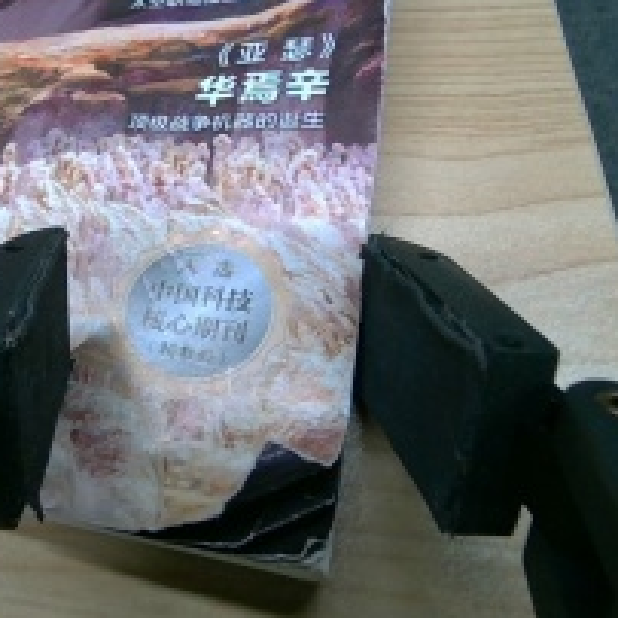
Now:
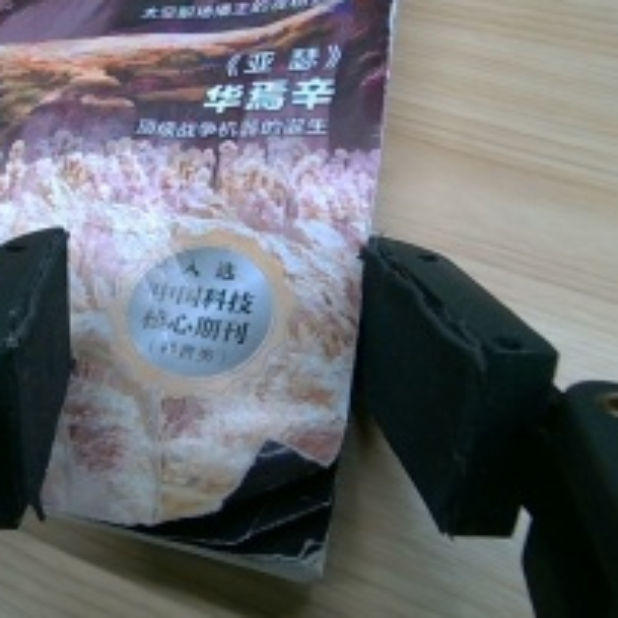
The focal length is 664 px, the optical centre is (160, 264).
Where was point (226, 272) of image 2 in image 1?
moved
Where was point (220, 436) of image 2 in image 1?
moved
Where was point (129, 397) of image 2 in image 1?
moved
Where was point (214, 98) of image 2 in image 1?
moved
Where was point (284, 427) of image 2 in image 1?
moved
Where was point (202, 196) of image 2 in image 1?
moved
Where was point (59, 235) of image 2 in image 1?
moved
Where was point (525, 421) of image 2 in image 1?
on the gripper
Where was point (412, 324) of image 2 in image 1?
on the gripper
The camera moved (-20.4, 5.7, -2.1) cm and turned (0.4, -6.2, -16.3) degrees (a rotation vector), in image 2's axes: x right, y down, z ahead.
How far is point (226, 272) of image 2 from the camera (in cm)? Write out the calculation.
In image 1: it moved, so can't triangulate
Depth by eye ~ 10.2 cm
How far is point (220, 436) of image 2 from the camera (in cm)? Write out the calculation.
In image 1: it moved, so can't triangulate
Depth by eye ~ 9.1 cm
